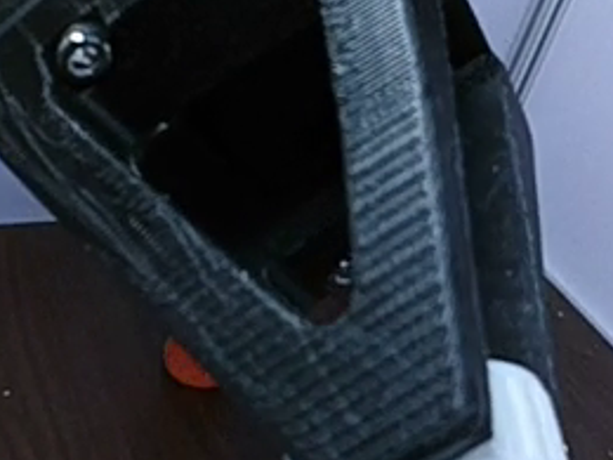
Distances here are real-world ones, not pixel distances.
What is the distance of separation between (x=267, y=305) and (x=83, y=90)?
4.1 centimetres

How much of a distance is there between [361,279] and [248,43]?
0.041 meters

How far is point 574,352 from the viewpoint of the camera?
77.2 cm

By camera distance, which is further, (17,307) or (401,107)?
(17,307)

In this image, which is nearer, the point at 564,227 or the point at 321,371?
the point at 321,371

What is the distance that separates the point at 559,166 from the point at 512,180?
83.6cm

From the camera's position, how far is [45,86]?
0.303 ft

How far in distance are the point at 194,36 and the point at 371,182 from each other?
3.6 cm

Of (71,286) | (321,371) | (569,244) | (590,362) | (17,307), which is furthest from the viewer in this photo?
(569,244)

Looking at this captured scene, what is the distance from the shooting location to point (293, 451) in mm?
69

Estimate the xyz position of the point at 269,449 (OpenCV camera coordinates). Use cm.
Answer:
(-2.8, 15.4, 55.4)

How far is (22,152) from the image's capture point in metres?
0.091

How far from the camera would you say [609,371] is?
759 millimetres

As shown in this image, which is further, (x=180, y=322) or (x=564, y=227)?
(x=564, y=227)

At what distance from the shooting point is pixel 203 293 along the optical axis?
3.02 inches

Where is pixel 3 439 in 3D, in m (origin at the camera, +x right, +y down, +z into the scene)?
(-0.203, 0.132, 0.492)

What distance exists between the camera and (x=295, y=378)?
0.070 metres

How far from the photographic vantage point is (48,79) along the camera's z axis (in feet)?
0.305

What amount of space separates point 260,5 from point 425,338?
49 mm

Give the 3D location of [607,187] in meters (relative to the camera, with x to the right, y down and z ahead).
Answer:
(0.331, -0.051, 0.844)

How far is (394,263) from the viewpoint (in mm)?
70

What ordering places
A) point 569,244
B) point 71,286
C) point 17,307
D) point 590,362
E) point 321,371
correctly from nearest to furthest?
point 321,371 → point 17,307 → point 71,286 → point 590,362 → point 569,244
